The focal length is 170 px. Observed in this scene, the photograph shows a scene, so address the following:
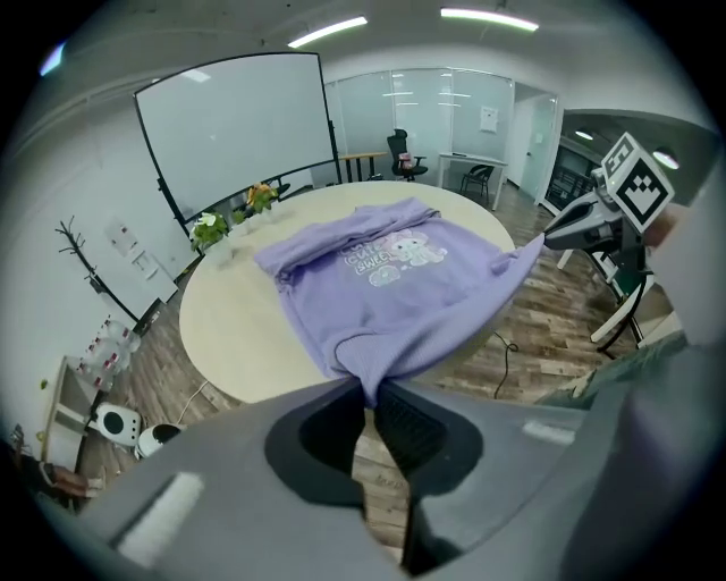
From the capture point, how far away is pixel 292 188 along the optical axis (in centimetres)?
364.1

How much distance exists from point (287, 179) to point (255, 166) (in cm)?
335.3

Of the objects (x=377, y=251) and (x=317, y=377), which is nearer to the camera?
(x=317, y=377)

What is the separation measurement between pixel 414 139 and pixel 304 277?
3.904 metres

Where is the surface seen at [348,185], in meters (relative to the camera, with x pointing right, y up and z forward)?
(-0.083, 0.557, 0.793)

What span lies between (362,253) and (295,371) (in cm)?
23.0

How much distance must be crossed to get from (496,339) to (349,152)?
13.788 feet

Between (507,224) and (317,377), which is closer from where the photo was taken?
(317,377)

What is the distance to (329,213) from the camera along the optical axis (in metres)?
0.527

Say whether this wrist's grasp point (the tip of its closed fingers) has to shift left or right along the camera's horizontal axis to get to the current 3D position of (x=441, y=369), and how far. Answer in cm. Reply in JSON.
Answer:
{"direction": "right", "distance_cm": 8.3}

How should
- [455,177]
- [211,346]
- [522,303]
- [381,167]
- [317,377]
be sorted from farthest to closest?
[381,167], [455,177], [522,303], [211,346], [317,377]

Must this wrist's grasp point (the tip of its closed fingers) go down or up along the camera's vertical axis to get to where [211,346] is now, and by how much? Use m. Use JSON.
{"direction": "down", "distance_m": 0.036}

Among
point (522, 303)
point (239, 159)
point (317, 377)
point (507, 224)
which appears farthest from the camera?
point (507, 224)

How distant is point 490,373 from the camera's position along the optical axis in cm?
77.9

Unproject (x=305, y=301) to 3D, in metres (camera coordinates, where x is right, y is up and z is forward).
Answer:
(-0.093, -0.012, 0.259)

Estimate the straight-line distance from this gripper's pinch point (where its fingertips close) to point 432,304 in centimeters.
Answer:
13.3

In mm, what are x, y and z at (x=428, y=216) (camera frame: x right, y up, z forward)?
(153, 188, 380)

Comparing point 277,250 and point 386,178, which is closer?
point 277,250

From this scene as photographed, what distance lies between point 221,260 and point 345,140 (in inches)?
161.04

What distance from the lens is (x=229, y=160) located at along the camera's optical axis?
711mm

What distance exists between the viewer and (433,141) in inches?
98.43

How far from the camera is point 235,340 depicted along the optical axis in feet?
0.757

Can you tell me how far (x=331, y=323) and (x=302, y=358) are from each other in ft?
0.194

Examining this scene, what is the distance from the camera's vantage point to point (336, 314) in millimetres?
229

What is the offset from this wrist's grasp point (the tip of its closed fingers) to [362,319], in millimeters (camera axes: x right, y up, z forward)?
(-11, 23, 89)

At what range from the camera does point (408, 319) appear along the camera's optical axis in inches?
7.71

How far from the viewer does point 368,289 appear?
0.849 ft
